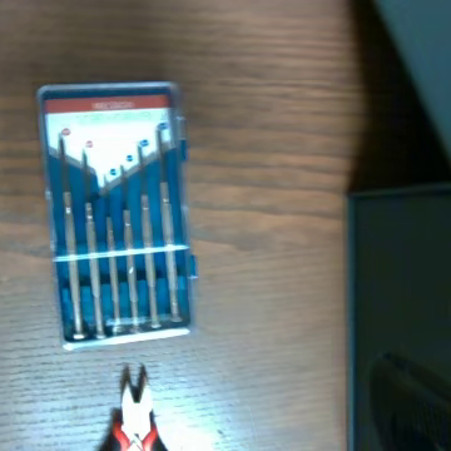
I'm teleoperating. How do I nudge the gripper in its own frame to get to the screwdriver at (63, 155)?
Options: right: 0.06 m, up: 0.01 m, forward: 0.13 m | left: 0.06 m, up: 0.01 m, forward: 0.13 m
left: 0.06 m, up: 0.01 m, forward: 0.13 m
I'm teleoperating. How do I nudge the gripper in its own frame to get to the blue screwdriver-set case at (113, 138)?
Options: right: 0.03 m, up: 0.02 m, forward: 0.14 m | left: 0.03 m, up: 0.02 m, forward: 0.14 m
left: 0.03 m, up: 0.02 m, forward: 0.14 m
